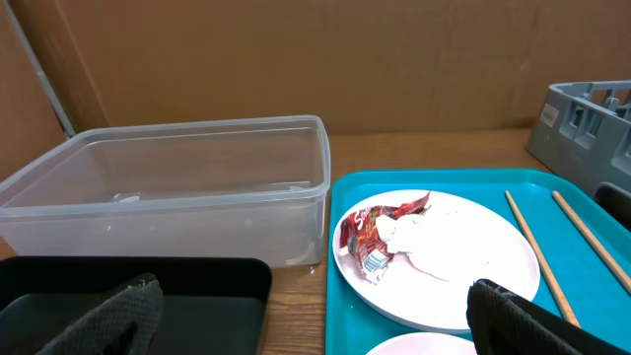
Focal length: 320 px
Input: Do you know how far the fingertips are from the white tissue @ (x=434, y=242)?
Output: 27.5 centimetres
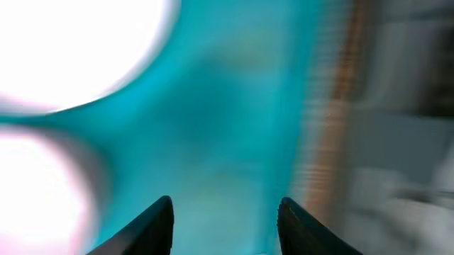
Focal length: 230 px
Input: Do you know how far the fingertips are from the smaller plate @ (x=35, y=191)?
Output: 18.1 centimetres
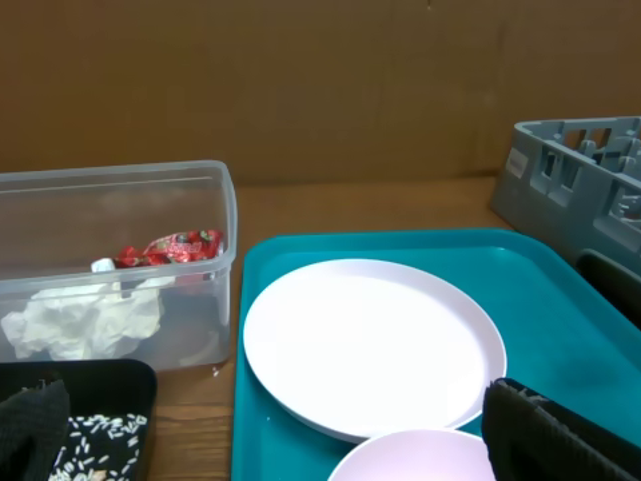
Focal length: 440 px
Input: Do you know how far the fingertips are from the large plate @ (x=369, y=340)?
Output: 25.8 centimetres
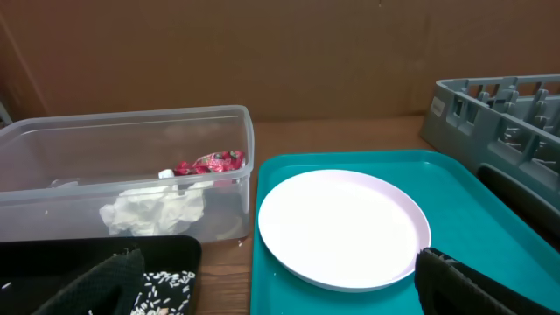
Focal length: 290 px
Input: Do you know how far the fingertips are from the tray @ (x=464, y=187)?
Output: 39.8 centimetres
